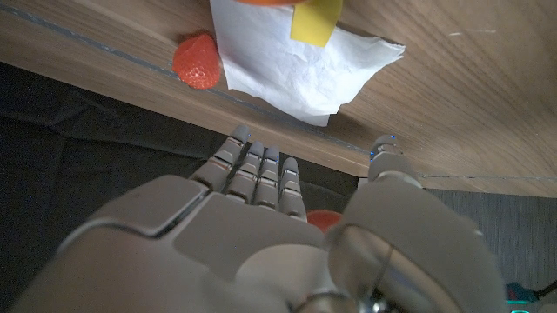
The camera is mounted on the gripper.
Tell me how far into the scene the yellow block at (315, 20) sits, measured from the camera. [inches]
4.5 in

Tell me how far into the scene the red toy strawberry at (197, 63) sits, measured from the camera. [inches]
7.0 in

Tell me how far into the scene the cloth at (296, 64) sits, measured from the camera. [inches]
7.4 in

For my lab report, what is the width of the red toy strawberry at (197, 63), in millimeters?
46 mm

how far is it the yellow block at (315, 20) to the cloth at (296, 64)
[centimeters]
7.6 cm

